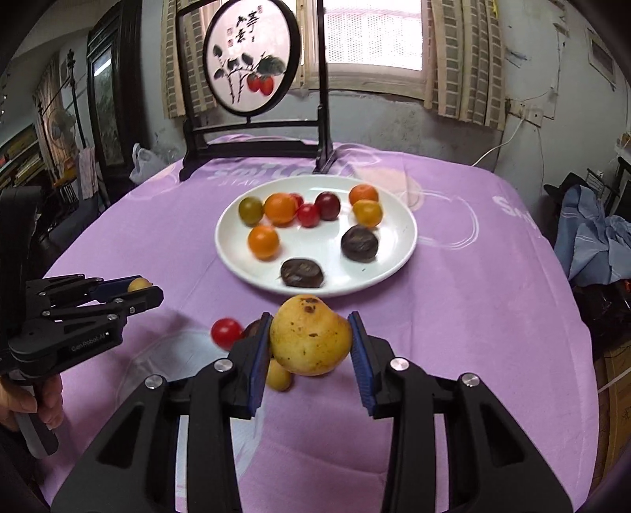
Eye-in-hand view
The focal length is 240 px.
I'd like the distance from the camera to the spot at pixel (361, 412). A rough figure will do. Don't use digits. sixteen centimetres
Can you tell if the spot at pixel (166, 246) is closer to the camera than the spot at pixel (371, 378)? (yes/no) no
what is distance of the spot at pixel (407, 384) to the camera
A rough figure will do. Don't use digits. seven centimetres
How much more distant than the spot at pixel (227, 227) is the spot at pixel (419, 133)? A rough figure will do. Don't use digits. fifty-seven centimetres
Determine the distance from the spot at pixel (419, 133) to the spot at pixel (361, 412). A rough figure will do. Don't use digits. one hundred seven centimetres
i need the depth for the spot at pixel (312, 108)
A rough figure will do. Don't use digits. ninety-five centimetres
What's the straight distance from the spot at pixel (227, 227) over to the spot at pixel (371, 378)? A rough figure will do. Don't use digits. twenty-eight centimetres
